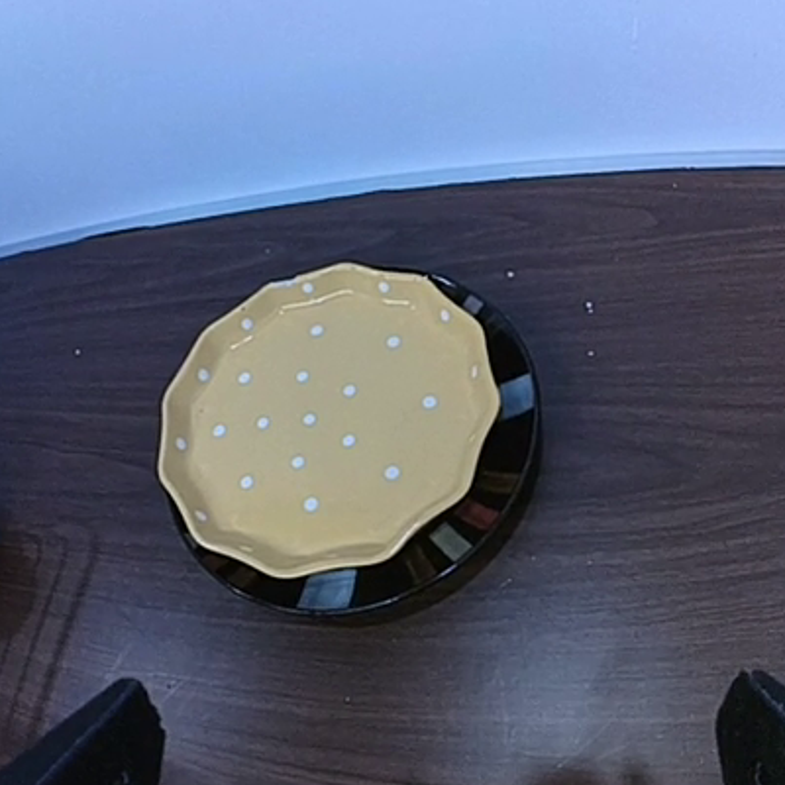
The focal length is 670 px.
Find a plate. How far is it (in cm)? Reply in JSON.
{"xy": [332, 409], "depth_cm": 37.1}
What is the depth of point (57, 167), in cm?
53.0
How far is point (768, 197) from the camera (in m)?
0.440
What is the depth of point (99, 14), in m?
0.410
